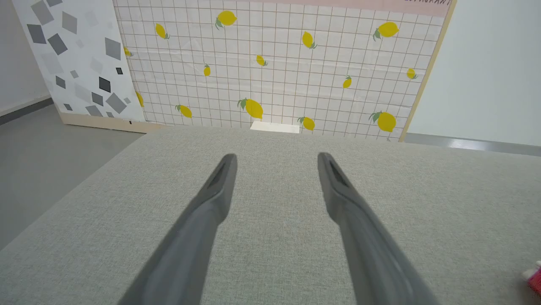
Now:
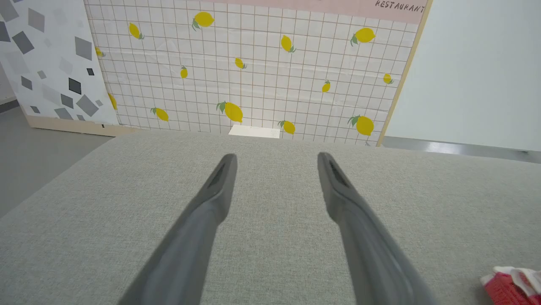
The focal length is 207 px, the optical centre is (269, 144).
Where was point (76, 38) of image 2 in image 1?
[106, 39]
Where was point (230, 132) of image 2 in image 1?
[251, 128]
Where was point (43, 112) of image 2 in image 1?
[75, 110]
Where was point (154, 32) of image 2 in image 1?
[179, 32]
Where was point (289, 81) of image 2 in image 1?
[309, 77]
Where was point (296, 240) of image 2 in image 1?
[330, 229]
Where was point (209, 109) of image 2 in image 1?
[230, 106]
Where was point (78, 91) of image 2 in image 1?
[108, 90]
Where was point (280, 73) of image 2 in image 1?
[301, 69]
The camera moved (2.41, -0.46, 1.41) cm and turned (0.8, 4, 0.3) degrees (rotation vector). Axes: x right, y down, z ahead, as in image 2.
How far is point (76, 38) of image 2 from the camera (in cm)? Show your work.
Match in image 1: (106, 39)
Lens distortion: too large to triangulate
Estimated depth ≈ 78.8 cm
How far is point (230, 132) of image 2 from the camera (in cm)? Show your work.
Match in image 1: (251, 128)
Lens distortion: small
Corrected for the turn = (251, 128) rotated by (-0.8, -4, -0.3) degrees = (236, 131)
Disparity in x = 236 − 230 = 6 px, too small to triangulate
Estimated depth ≈ 90.3 cm
